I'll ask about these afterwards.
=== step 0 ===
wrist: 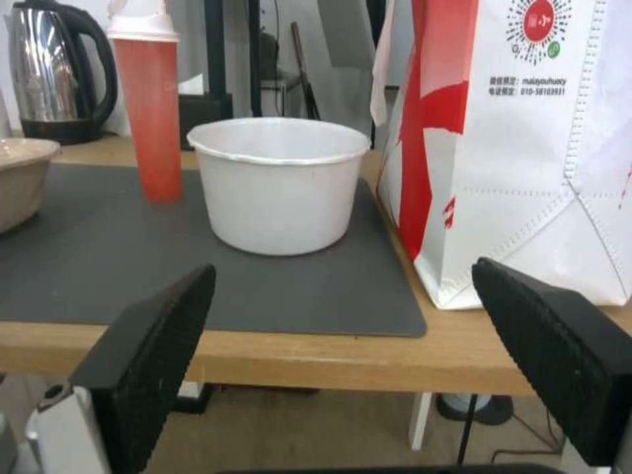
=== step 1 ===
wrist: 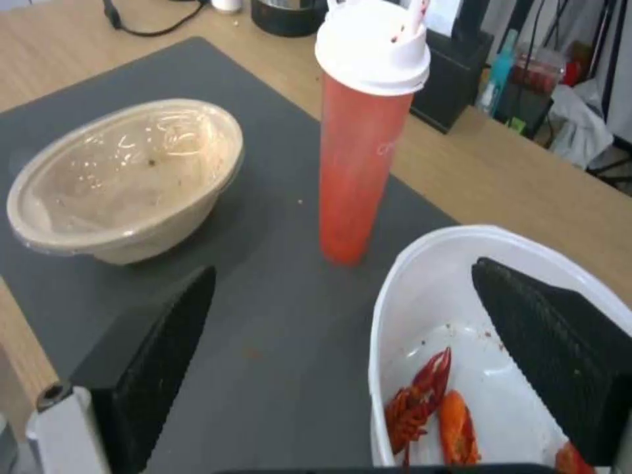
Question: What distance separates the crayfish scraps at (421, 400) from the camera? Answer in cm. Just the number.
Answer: 27

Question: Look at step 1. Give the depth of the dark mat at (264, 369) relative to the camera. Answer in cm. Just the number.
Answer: 29

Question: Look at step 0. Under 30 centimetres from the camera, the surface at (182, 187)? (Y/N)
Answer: N

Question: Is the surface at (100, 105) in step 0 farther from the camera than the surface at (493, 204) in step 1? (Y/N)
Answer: Y

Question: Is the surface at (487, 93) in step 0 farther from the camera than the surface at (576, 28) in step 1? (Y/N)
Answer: N

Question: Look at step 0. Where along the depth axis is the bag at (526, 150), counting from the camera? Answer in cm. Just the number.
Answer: 26

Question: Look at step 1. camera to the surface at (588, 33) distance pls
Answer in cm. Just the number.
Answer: 202

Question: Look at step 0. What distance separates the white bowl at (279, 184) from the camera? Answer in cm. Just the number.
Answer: 33

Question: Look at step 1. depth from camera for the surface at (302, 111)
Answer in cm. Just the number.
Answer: 52

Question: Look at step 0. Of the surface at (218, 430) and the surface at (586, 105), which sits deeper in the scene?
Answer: surface at (218, 430)

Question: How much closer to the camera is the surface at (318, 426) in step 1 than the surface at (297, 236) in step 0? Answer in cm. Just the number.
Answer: 8

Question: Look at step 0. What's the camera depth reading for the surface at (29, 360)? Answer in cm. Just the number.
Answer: 24

